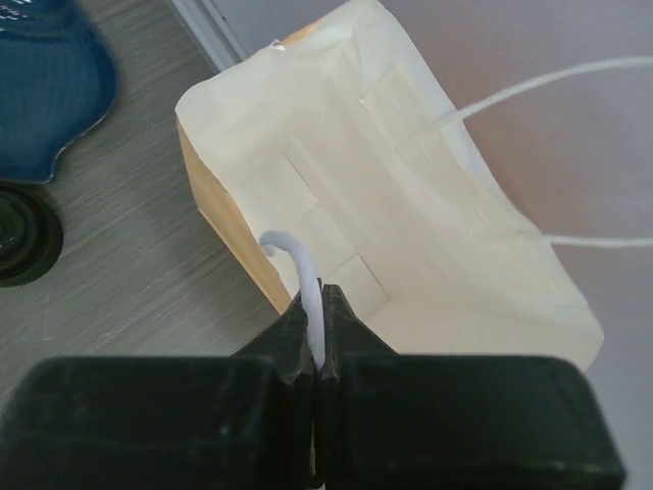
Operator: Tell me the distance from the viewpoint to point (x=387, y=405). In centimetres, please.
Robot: approximately 3.2 centimetres
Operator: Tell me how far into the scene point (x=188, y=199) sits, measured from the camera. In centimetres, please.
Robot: approximately 41.5 centimetres
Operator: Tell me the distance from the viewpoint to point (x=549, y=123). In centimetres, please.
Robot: approximately 18.7 centimetres
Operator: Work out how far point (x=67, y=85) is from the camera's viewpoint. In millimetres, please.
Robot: approximately 374 millimetres
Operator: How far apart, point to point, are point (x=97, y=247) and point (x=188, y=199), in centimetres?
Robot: approximately 9.8 centimetres
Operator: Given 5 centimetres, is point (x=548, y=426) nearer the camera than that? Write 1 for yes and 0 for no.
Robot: 1
